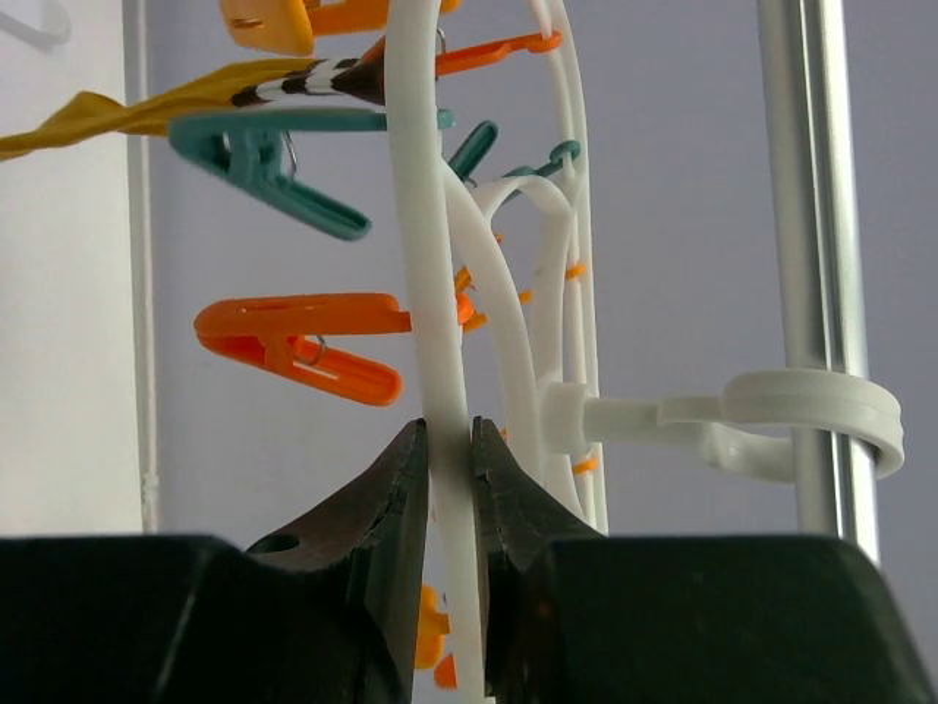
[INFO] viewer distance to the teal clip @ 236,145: 13.8 cm
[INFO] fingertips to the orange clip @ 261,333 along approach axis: 2.5 cm
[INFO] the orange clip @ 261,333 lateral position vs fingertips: left: 5.2 cm
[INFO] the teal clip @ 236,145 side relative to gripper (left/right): left
